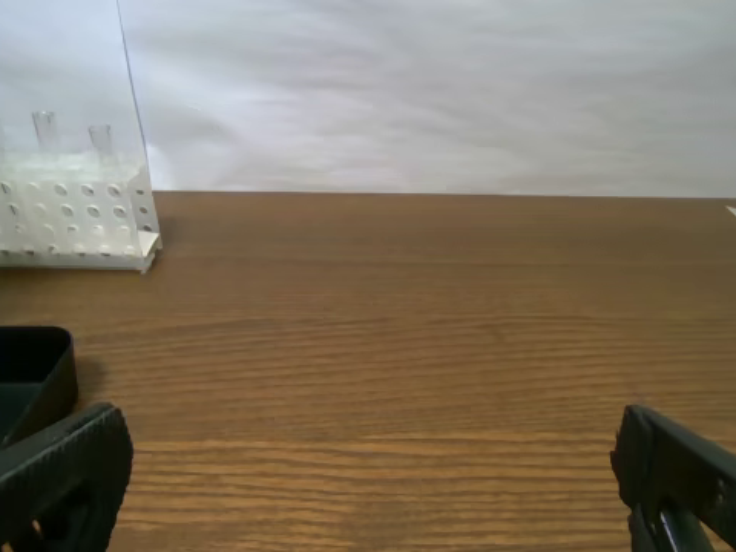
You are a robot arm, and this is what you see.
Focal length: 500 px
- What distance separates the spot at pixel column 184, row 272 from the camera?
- Depth: 46.0 centimetres.
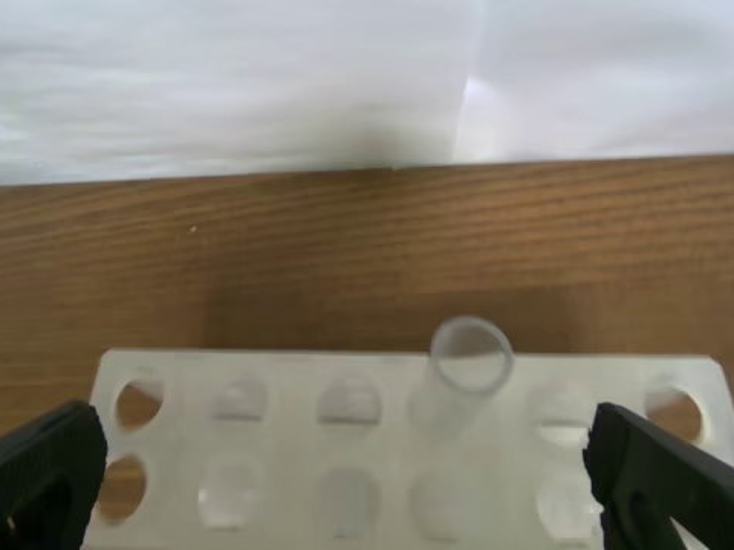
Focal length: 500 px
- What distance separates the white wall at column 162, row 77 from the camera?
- Depth: 23.9 centimetres.
